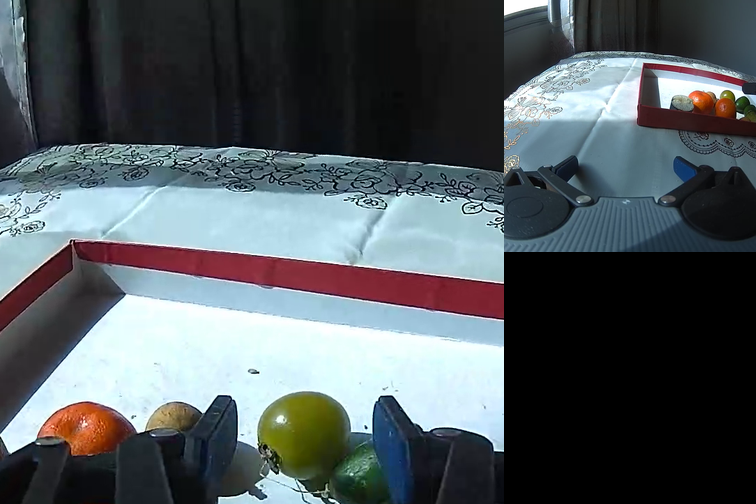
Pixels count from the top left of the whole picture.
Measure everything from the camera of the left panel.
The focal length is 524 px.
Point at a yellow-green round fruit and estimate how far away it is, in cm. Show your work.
Position in the image: (305, 434)
Opposite edges: (260, 418), (347, 455)
Apparent span = sqrt((347 - 260)^2 + (455 - 418)^2) = 95 px
Physical span: about 3.6 cm
Depth = focal length * physical span / apparent span = 524 * 3.6 / 95 = 19.9 cm
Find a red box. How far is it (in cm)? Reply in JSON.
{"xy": [325, 276], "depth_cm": 27.9}
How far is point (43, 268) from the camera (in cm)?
28.9
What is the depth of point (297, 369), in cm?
25.6
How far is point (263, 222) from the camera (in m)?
0.403
